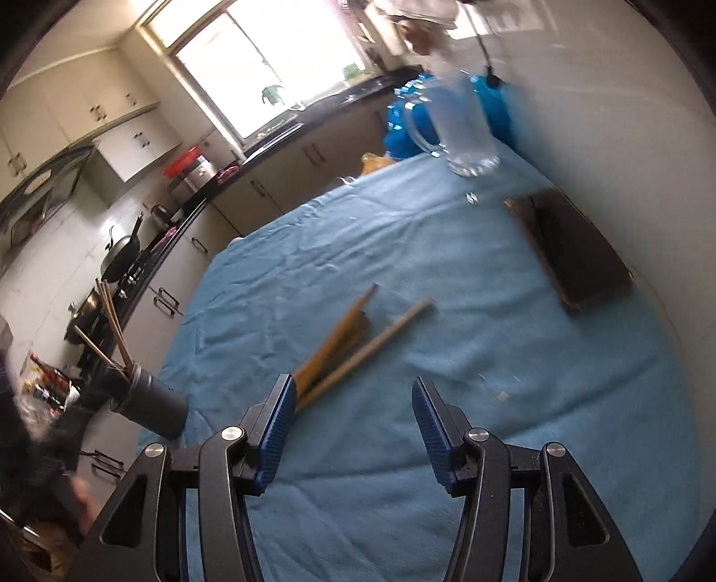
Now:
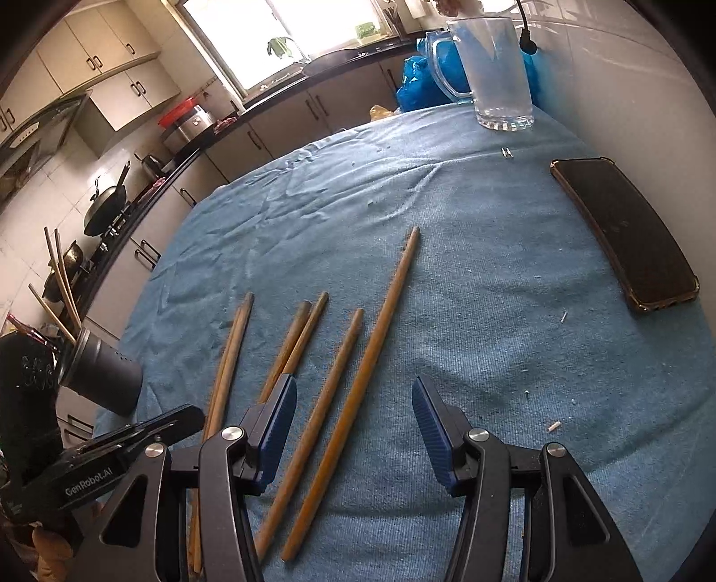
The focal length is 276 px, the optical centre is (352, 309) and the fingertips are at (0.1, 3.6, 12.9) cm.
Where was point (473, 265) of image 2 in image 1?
[445, 296]
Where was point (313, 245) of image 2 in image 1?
[329, 291]
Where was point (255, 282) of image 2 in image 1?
[286, 322]
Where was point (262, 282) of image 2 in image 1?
[291, 322]
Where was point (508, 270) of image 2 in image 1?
[470, 296]
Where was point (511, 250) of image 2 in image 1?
[474, 281]
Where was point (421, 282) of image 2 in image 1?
[408, 312]
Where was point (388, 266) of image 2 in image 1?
[384, 303]
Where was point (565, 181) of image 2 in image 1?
[518, 217]
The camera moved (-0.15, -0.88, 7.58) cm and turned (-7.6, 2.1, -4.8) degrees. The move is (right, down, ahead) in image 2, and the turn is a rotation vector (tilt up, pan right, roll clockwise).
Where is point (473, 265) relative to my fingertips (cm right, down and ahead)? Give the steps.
Match in image 1: (445, 296)
Lens distortion: too large to triangulate
Depth ≈ 16.5 cm
Right of the camera ≈ 7.8 cm
Down from the camera ≈ -2.8 cm
Offset = (right, down, depth) - fingertips = (7.8, -2.8, 16.5) - (0.1, 3.6, 12.9) = (7.7, -6.4, 3.6) cm
Is that point where the fingertips would close? no
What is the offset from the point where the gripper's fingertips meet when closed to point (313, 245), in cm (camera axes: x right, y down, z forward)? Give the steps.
Match in image 1: (329, 291)
Lens distortion: small
Without the rotation = (329, 291) rotated by (7.6, -2.1, 4.8) degrees = (321, 251)
Parallax in x = 321 - 313 = 8 px, too small to triangulate
Depth ≈ 24.2 cm
Right of the camera ≈ -3.5 cm
Down from the camera ≈ -5.8 cm
Offset = (right, down, depth) - fingertips = (-3.5, -5.8, 24.2) - (0.1, 3.6, 12.9) = (-3.6, -9.4, 11.3) cm
Is that point where the fingertips would close? no
